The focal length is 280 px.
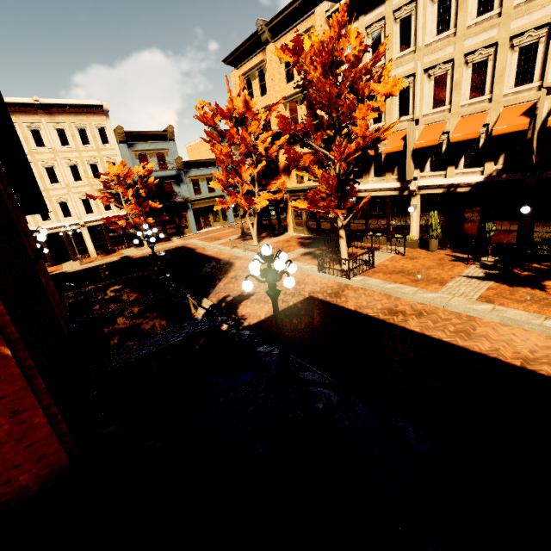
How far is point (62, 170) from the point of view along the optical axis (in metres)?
24.7

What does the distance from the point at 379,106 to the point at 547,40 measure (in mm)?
6569

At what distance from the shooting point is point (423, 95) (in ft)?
46.1

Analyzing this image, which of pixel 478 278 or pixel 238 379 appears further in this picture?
pixel 478 278

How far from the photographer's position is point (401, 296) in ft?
36.0

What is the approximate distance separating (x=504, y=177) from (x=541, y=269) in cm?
429

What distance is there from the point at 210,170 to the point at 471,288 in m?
29.9

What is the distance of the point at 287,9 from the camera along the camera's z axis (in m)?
17.5

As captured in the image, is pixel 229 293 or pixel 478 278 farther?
pixel 229 293

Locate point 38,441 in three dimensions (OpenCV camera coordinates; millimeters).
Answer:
(-4604, 3217, 5348)

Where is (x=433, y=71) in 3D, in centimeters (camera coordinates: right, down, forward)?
(765, -986, 1334)

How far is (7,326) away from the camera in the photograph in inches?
194

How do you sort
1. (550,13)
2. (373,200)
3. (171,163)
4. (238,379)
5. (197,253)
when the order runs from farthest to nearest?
1. (171,163)
2. (197,253)
3. (373,200)
4. (550,13)
5. (238,379)

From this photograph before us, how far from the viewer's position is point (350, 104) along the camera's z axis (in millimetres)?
10156

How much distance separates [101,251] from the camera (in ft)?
91.2

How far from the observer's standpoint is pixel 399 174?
1622cm

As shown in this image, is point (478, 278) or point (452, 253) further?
point (452, 253)

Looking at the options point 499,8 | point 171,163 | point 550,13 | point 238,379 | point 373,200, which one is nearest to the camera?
point 238,379

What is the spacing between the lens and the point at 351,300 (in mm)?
11305

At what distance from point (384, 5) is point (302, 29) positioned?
5.72 m

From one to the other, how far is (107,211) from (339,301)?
86.3 feet

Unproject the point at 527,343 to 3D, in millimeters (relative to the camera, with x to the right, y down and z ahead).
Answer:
(6863, 1865, 7508)

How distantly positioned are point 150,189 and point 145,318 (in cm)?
1969
